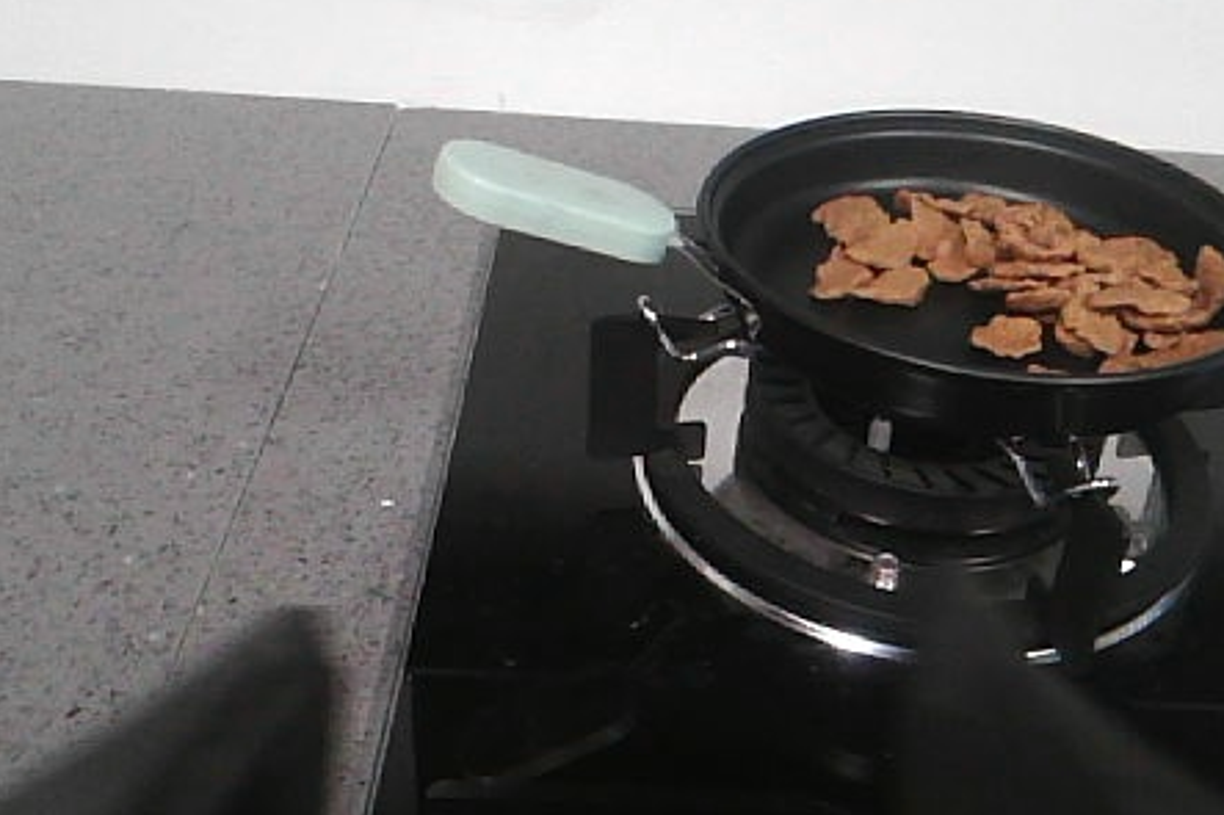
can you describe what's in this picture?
a black pan with a pale green handle sits on a gas burner, holding a pile of flat brown pieces, next to a speckled grey countertop.
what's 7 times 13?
91
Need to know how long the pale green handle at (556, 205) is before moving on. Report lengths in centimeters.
6.4
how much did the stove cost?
i can't tell the stove's price from a photo.
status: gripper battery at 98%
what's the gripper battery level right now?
98%
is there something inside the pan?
yes, there is
